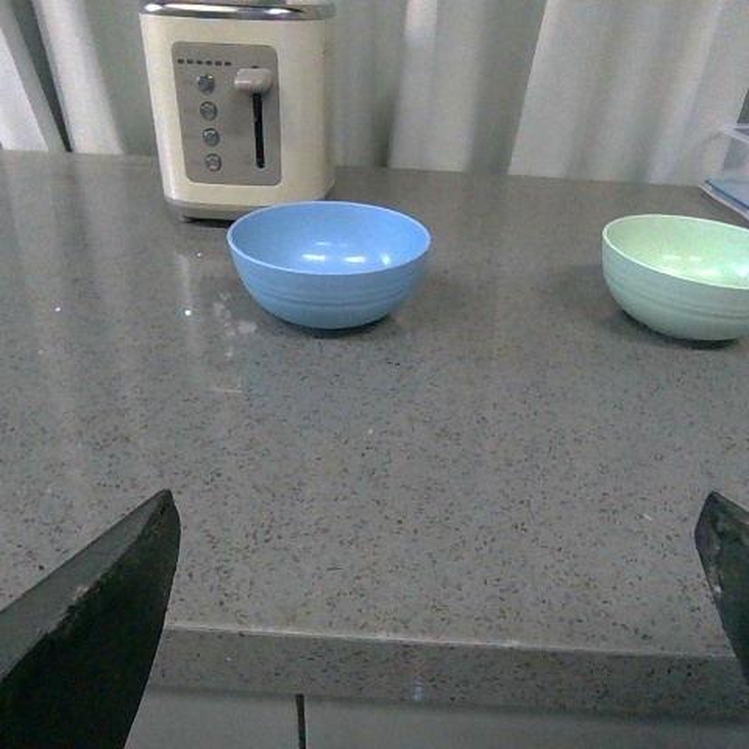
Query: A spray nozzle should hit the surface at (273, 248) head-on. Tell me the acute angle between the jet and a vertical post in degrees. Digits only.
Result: 63
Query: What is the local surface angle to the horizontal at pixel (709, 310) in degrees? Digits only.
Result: 69
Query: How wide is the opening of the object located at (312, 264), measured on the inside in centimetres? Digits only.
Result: 13
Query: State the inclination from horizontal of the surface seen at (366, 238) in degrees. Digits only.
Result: 76
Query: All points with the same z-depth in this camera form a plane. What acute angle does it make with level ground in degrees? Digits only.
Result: 59
